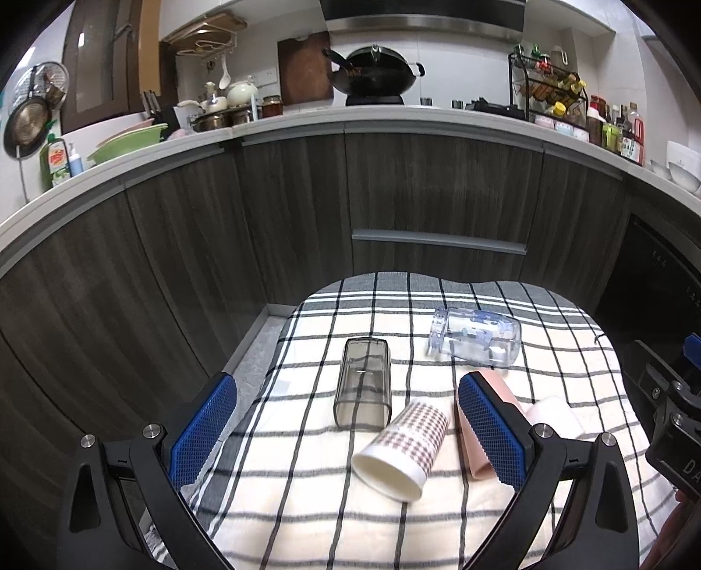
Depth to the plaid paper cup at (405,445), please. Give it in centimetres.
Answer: 19.8
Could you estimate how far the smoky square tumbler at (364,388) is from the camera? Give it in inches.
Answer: 10.1
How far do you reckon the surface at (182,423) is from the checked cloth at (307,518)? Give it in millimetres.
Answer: 211
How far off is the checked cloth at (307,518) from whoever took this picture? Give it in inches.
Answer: 7.6
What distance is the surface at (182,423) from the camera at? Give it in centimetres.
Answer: 6.8
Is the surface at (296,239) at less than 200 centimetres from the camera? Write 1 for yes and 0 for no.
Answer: 1
